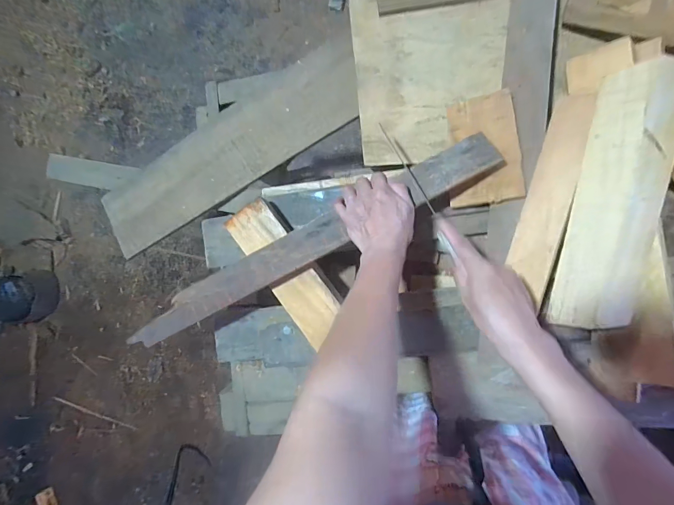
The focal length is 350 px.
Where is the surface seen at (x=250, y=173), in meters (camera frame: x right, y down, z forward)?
(-0.143, -0.130, 0.575)

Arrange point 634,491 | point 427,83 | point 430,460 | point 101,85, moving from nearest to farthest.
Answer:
point 634,491 → point 430,460 → point 427,83 → point 101,85

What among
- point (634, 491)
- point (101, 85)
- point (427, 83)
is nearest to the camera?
point (634, 491)

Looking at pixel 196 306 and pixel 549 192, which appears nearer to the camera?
pixel 549 192

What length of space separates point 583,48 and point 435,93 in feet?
0.701

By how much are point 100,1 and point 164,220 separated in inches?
55.26

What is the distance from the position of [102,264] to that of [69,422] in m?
0.652

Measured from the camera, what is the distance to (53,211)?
53.69 inches

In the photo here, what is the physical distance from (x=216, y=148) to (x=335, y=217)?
247 millimetres

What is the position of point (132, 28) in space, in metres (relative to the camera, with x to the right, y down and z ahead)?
(-0.790, -0.868, 1.349)

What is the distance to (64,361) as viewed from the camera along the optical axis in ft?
4.596

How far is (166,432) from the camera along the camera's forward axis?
1.296 meters

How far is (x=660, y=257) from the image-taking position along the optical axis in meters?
0.373

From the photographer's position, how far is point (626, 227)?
1.183 ft

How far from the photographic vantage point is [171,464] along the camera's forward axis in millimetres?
1303

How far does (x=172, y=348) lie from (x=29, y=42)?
4.546 ft

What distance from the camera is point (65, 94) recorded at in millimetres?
1396

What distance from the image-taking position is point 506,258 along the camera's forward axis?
45.5 cm

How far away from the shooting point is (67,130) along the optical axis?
4.588ft

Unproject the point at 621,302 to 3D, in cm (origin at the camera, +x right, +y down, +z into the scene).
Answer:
(30.5, 5.4, 37.5)

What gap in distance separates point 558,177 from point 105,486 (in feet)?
6.051

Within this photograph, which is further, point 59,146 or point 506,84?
point 59,146

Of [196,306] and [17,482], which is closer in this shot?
[196,306]
